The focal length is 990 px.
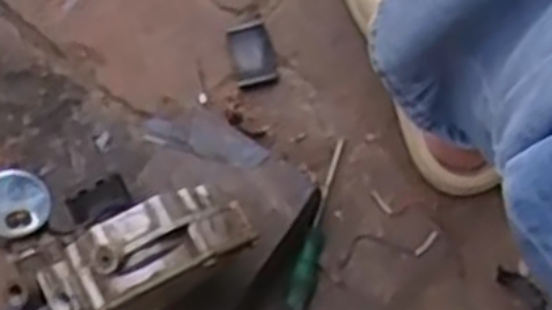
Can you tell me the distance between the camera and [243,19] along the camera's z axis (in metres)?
0.839

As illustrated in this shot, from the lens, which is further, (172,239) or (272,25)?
(272,25)

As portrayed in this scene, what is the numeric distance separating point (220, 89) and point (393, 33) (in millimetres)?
257

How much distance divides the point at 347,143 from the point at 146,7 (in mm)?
212

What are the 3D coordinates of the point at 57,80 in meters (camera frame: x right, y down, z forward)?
(-0.183, -0.063, 0.862)

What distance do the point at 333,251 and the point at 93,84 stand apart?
0.811ft

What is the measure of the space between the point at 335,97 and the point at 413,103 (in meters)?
0.167

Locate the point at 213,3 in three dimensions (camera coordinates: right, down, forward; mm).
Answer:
(-53, -129, 847)

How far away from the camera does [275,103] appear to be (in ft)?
2.715

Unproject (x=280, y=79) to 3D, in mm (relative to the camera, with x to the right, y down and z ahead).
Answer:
(4, -63, 829)

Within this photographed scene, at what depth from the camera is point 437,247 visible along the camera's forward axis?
0.789 metres

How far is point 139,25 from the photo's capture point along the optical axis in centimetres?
85.9

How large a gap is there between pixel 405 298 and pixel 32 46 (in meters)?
0.378

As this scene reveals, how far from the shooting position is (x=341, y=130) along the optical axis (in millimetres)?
809

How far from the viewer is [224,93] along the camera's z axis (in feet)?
2.746

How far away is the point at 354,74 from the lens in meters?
0.812

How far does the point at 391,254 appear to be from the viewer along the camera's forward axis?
797 mm

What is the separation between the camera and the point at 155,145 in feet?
2.474

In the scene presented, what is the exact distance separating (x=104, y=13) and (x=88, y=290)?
0.319 m

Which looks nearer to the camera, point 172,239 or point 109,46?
point 172,239
